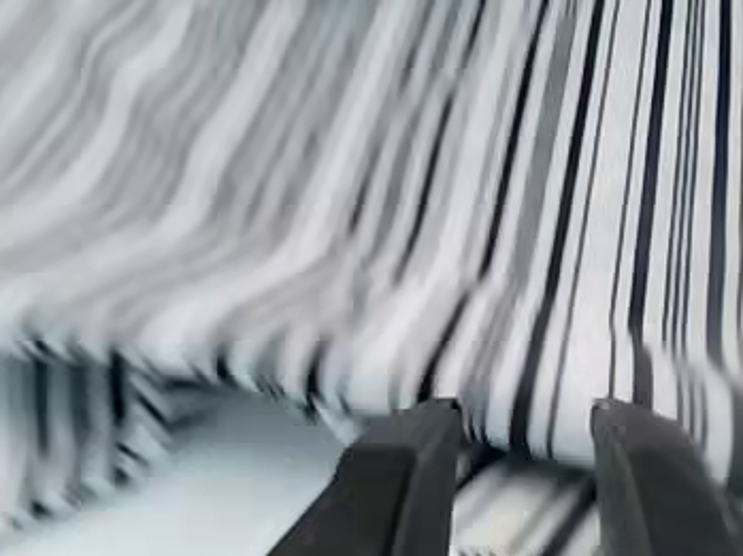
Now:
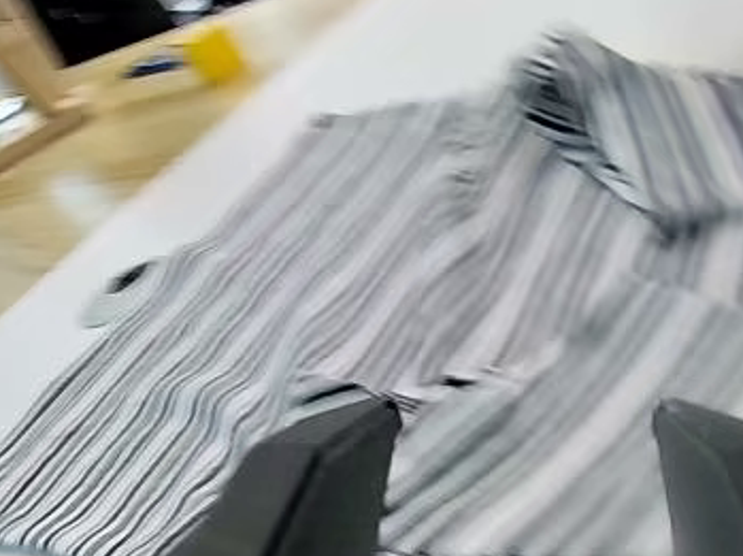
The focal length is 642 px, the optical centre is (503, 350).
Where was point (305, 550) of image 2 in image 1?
on the gripper
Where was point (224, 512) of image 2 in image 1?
on the gripper
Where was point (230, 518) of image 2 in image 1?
on the gripper
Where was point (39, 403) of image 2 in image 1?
out of view
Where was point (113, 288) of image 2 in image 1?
out of view
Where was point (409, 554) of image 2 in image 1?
hidden
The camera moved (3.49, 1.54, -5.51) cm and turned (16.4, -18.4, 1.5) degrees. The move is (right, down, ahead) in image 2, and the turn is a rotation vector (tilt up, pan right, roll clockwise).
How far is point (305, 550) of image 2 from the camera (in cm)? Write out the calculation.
Same point in image 1: it moves with the camera, so can't triangulate
Estimated depth ≈ 6.7 cm
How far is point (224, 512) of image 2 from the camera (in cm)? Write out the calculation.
Same point in image 1: it moves with the camera, so can't triangulate
Estimated depth ≈ 6.7 cm
